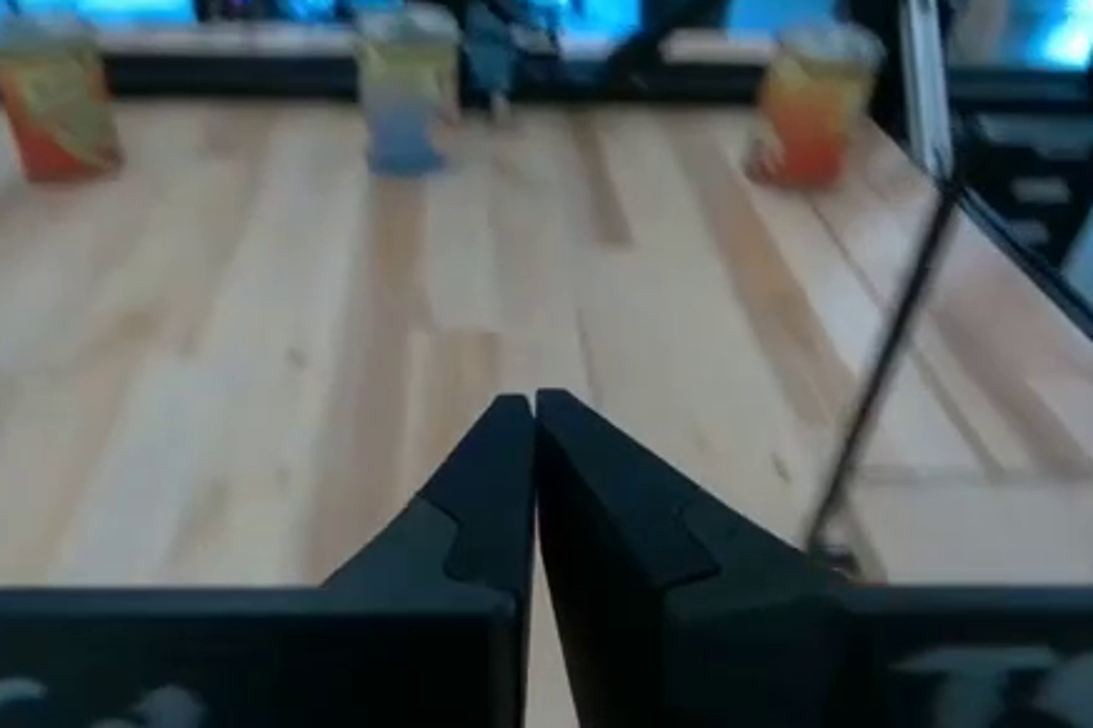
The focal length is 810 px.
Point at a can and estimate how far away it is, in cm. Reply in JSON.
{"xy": [43, 61], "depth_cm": 49.7}
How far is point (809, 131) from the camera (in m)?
0.52
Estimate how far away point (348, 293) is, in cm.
45.2
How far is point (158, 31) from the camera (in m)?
0.76
